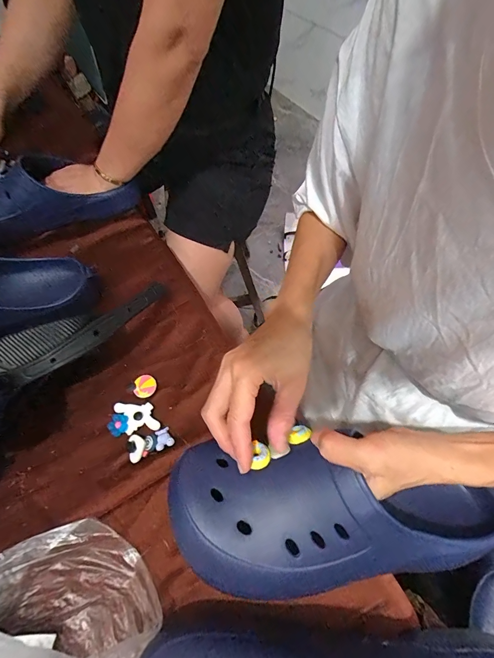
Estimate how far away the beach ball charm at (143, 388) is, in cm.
39.8
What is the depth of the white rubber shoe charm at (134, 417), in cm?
38.0
